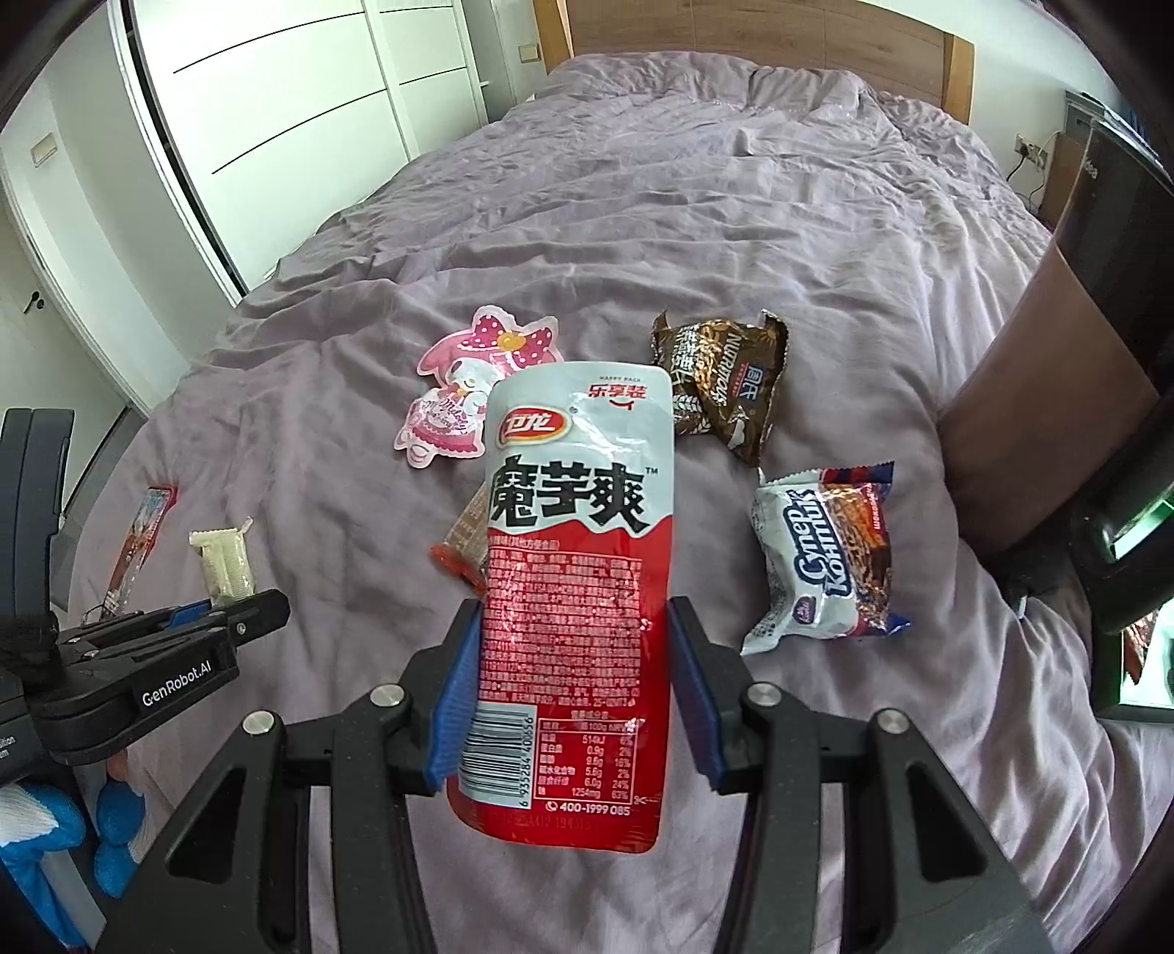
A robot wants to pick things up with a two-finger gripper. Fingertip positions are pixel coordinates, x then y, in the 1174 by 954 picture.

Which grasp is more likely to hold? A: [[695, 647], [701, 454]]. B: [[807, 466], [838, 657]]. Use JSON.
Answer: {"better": "B", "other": "misses"}

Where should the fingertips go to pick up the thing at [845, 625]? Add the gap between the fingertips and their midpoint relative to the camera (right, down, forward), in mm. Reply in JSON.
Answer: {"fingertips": [[733, 550], [900, 547]], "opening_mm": 83, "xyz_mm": [109, 25, 175]}

